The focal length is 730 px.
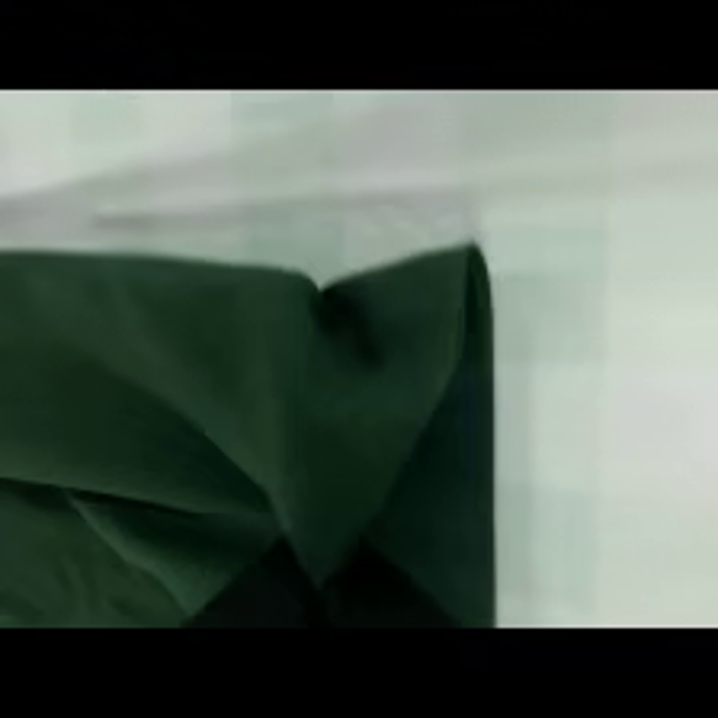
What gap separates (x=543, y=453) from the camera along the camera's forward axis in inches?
8.62

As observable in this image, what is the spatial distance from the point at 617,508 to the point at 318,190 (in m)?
0.131

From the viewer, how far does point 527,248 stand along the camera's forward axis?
20.3cm

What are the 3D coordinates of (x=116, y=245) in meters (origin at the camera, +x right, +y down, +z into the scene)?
(-0.075, -0.060, 0.284)

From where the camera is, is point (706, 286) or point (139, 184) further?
point (139, 184)

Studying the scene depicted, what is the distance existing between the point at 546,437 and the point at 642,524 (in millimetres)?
35

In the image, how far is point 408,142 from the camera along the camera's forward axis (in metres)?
0.211

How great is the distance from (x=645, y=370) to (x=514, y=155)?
0.067 metres

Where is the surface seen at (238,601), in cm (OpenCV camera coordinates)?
(-1.4, 3.9, 14.1)

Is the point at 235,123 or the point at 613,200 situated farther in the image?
the point at 235,123

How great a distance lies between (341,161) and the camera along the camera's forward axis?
22.4 cm

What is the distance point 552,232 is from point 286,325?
0.087 meters

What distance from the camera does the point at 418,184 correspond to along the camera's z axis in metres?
0.214

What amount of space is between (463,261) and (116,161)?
0.138 meters

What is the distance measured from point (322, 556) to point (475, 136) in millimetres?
120

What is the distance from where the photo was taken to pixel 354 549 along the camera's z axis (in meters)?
0.172

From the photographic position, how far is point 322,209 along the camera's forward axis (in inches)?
9.16

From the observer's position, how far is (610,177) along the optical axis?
187 millimetres

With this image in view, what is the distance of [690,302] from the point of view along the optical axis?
0.610 feet

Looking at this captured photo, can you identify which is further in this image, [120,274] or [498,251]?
[120,274]

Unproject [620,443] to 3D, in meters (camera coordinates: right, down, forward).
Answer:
(0.086, 0.012, 0.206)
